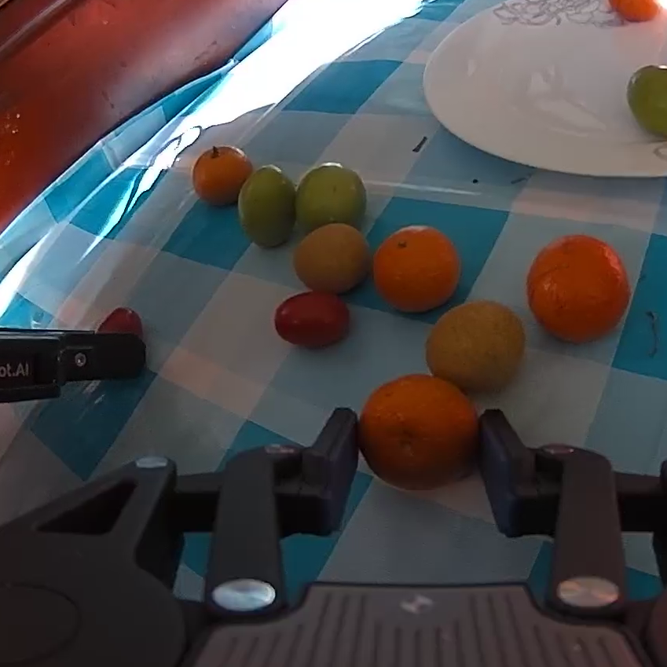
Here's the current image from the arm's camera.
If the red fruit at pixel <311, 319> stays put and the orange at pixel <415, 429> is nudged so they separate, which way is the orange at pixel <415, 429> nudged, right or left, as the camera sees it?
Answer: right
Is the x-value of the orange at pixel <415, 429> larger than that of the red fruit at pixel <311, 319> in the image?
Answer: yes
